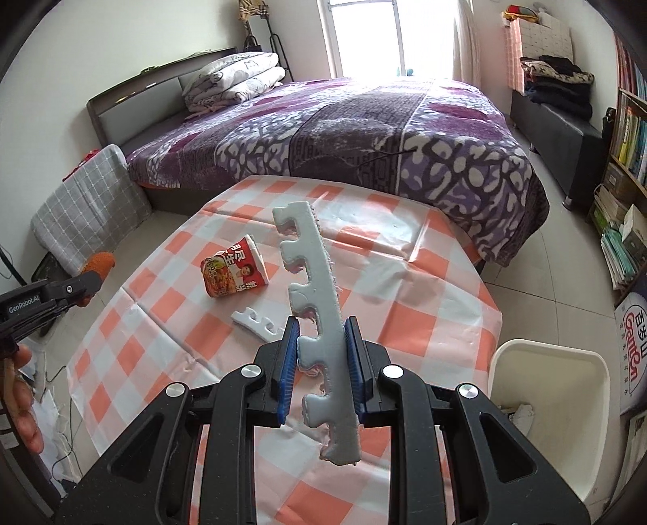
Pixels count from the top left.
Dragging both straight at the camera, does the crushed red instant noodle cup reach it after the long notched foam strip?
yes

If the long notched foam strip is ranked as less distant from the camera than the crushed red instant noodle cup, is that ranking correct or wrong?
correct

